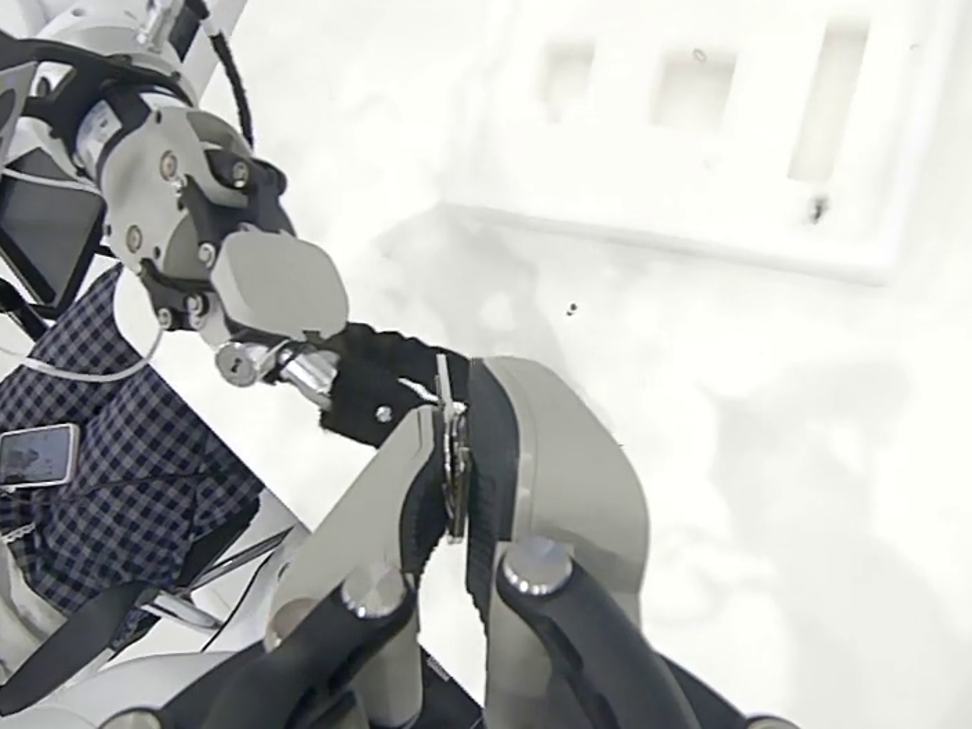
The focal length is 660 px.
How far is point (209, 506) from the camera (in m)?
0.800
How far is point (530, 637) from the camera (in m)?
0.083
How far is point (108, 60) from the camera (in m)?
0.282
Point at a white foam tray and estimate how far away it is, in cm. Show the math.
Position in the image: (721, 91)
Opposite edges: (490, 30), (937, 107)
Span in the image = √((937 - 490)² + (107 - 30)²) = 454 px
Physical span ≈ 31.2 cm
Distance = focal length × physical span / span in the image = 660 × 31.2 / 454 = 45.4 cm
